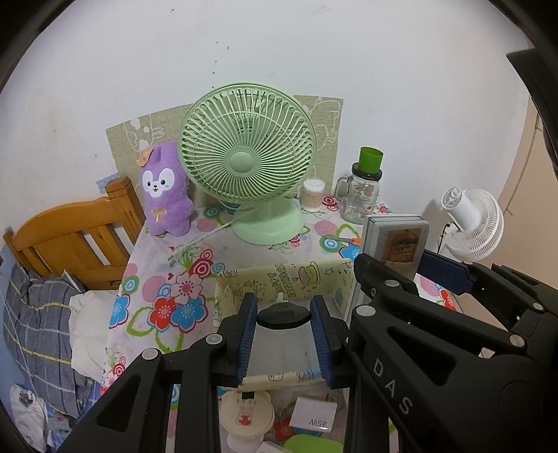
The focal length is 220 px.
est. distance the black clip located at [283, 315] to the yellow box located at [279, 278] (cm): 19.2
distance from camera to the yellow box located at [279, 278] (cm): 30.9
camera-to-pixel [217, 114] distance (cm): 24.1
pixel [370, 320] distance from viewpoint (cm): 6.4
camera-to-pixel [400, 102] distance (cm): 43.0
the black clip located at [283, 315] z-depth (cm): 11.7
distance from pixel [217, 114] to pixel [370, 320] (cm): 29.2
